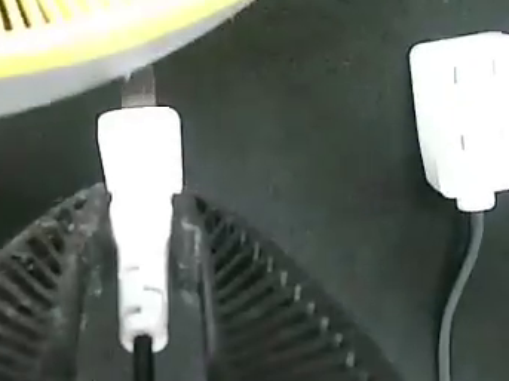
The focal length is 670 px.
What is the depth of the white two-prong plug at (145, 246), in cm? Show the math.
Real span ≈ 4.3 cm
Opposite edges: (138, 107), (150, 335)
Span in pixels = √((150 − 138)² + (335 − 107)²) = 228 px
Distance = focal length × real span ÷ span in pixels = 670 × 4.3 ÷ 228 = 12.6 cm
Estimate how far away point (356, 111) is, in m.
0.235
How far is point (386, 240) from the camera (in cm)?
24.6
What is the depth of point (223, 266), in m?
0.110
